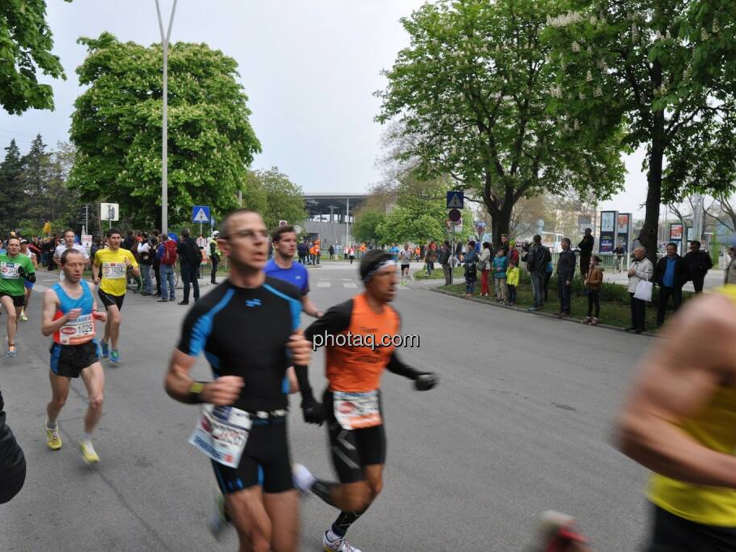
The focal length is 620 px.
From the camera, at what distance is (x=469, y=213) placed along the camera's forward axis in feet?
217

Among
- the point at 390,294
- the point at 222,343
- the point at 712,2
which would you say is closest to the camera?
the point at 222,343

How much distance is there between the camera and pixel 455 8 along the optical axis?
22902 mm

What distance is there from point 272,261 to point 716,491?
15.8 feet

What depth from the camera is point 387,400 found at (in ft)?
23.6

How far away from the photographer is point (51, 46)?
55.3ft

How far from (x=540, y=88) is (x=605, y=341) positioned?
12575 millimetres

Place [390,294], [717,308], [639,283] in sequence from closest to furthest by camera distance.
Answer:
[717,308], [390,294], [639,283]

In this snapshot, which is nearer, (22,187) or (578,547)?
(578,547)

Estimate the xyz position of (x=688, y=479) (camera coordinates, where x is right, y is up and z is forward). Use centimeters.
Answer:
(78, -49, 149)

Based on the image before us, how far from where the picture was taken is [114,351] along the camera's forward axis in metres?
9.08

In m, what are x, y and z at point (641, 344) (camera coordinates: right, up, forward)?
(5.39, -1.35, 12.12)

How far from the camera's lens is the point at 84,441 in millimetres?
5238

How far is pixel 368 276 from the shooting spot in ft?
12.7

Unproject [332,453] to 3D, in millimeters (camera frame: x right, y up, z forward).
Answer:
(-206, -1023, 3569)

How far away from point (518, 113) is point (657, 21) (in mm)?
9337

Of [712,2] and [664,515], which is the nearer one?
[664,515]

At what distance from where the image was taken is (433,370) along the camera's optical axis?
8904mm

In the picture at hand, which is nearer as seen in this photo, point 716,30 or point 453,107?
point 716,30

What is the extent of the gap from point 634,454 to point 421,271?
126 feet

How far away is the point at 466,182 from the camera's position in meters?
24.1

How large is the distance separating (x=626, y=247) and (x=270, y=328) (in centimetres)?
4604

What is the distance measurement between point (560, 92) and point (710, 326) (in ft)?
49.0
